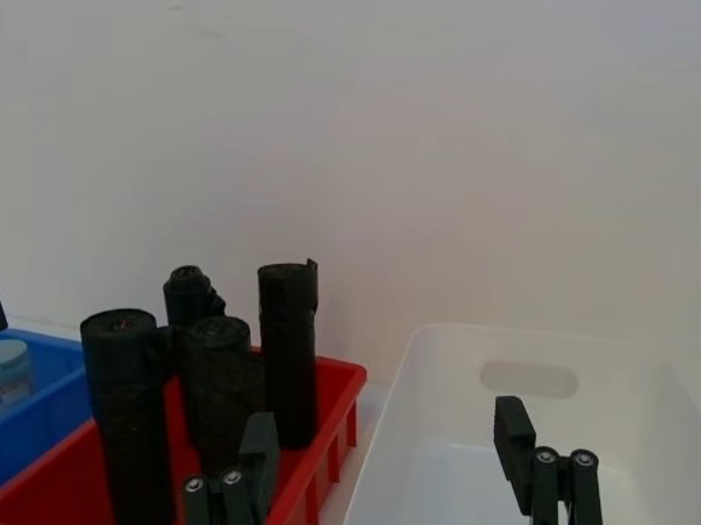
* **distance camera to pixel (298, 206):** 54 centimetres
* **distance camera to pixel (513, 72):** 44 centimetres
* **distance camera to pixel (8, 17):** 58 centimetres
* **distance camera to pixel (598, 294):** 47 centimetres
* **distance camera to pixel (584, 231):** 46 centimetres
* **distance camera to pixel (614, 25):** 40 centimetres
